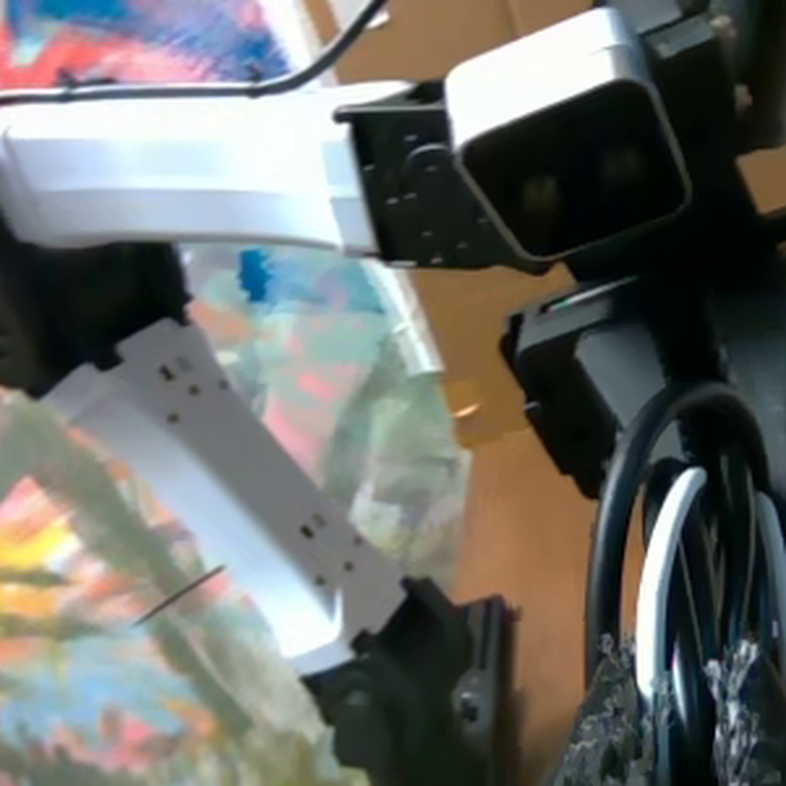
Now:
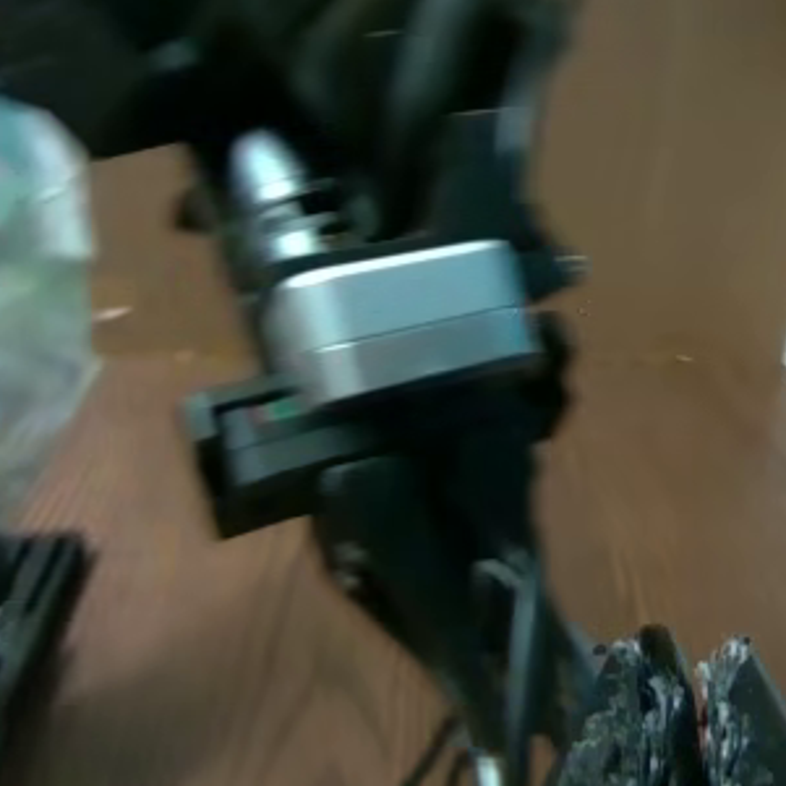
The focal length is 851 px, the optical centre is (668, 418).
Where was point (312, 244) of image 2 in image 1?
hidden
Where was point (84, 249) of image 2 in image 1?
[434, 364]
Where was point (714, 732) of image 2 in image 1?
on the gripper
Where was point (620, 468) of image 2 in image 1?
out of view
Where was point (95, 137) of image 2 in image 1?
moved
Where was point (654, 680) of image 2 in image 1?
on the gripper
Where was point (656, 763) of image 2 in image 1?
on the gripper
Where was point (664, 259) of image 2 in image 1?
out of view
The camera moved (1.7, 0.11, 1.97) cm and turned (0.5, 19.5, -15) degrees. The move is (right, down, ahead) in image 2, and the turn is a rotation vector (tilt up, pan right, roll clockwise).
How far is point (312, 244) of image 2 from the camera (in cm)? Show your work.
Match in image 1: hidden, so can't triangulate
Depth ≈ 23.3 cm
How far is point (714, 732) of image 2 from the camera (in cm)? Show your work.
Match in image 1: it moves with the camera, so can't triangulate
Depth ≈ 7.7 cm
